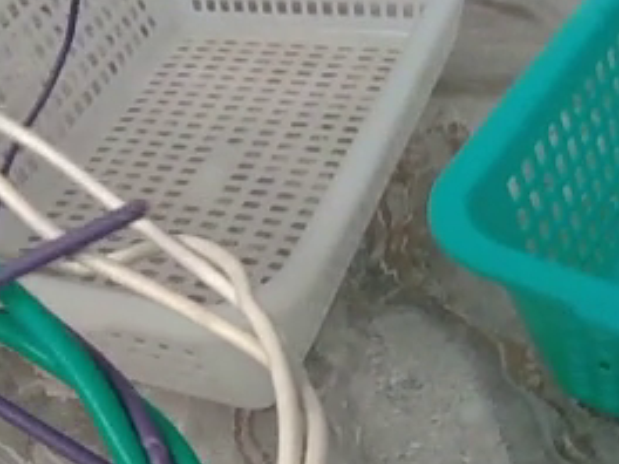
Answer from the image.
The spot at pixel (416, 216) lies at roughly 0.46 m from the camera.
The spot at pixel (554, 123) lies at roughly 0.35 m from the camera.
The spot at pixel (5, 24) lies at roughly 0.50 m from the camera.
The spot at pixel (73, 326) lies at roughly 0.30 m from the camera.
